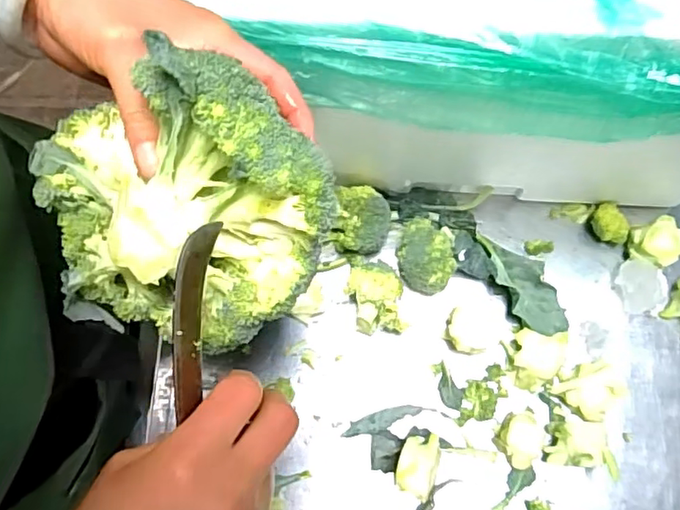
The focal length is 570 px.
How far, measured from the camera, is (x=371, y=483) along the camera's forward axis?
0.481 m

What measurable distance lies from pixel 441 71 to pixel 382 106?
50 millimetres

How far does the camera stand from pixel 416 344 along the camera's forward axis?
51.7 centimetres

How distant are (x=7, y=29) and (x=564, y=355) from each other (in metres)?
0.459

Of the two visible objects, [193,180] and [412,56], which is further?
[412,56]

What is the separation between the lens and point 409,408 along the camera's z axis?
0.492m

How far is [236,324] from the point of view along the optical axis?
11.19 inches

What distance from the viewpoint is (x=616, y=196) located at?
503mm

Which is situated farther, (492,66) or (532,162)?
(532,162)

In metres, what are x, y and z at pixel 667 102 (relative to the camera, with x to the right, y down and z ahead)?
(0.183, -0.085, 0.316)

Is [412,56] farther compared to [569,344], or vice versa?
[569,344]

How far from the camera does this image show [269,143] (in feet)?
0.832

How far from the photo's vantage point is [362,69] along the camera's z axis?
33.4 cm

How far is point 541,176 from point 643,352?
0.593ft

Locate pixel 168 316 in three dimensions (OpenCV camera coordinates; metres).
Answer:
(-0.091, 0.032, 0.304)

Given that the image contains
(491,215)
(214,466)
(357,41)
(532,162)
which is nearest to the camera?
(214,466)

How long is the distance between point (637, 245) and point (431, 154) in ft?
0.667

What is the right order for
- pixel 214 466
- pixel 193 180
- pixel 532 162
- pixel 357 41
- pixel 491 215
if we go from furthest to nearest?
pixel 491 215 > pixel 532 162 > pixel 357 41 > pixel 193 180 > pixel 214 466

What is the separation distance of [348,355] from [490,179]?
20.3 centimetres

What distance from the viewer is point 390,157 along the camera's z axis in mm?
501

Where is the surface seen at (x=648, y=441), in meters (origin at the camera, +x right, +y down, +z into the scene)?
(0.263, 0.159, 0.477)

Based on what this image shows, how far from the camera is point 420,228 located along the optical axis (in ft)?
1.623

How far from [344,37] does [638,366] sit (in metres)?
0.384
